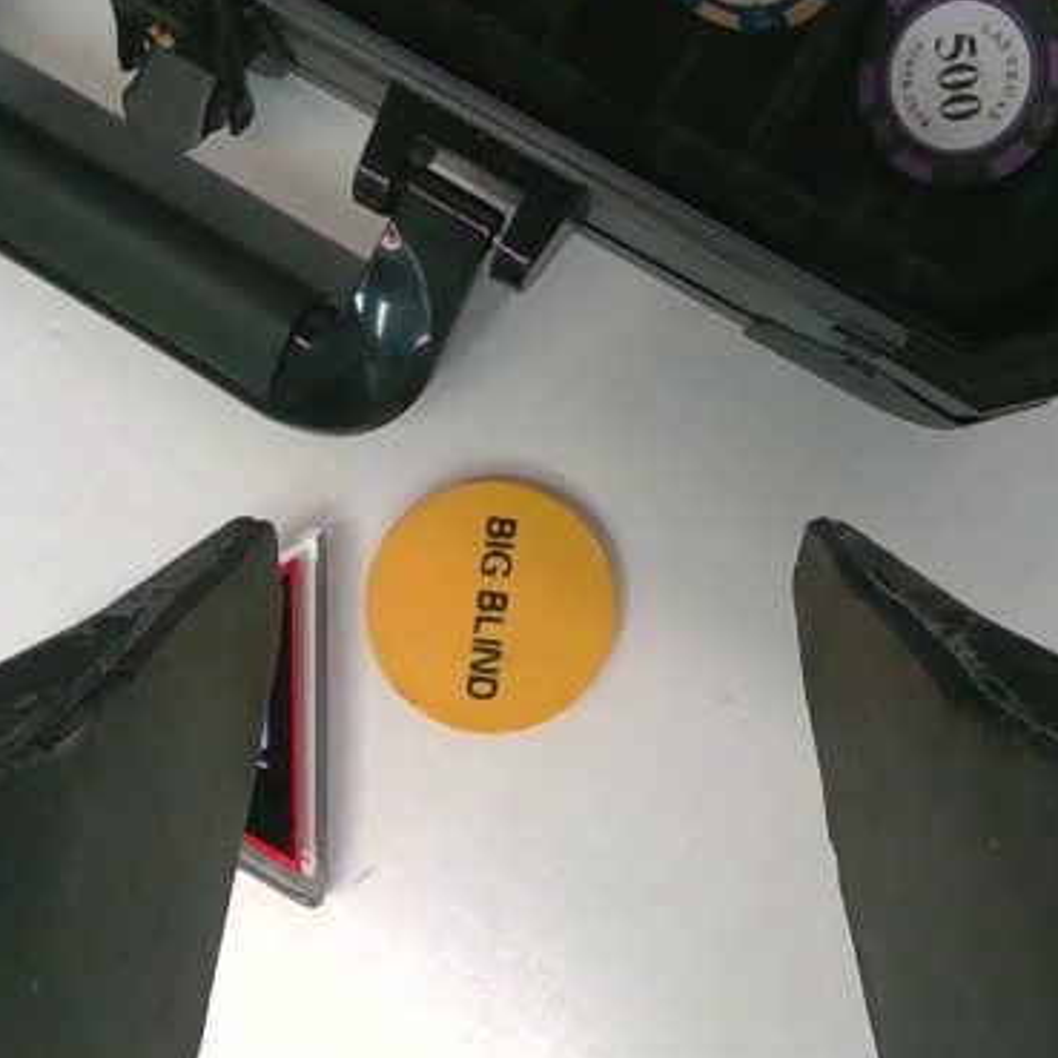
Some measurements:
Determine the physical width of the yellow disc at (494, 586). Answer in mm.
About 47 millimetres.
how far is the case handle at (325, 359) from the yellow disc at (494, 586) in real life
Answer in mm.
~54 millimetres
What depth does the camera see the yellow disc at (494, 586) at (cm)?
Depth: 23.6 centimetres.
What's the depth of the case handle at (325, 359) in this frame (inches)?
About 8.8 inches.
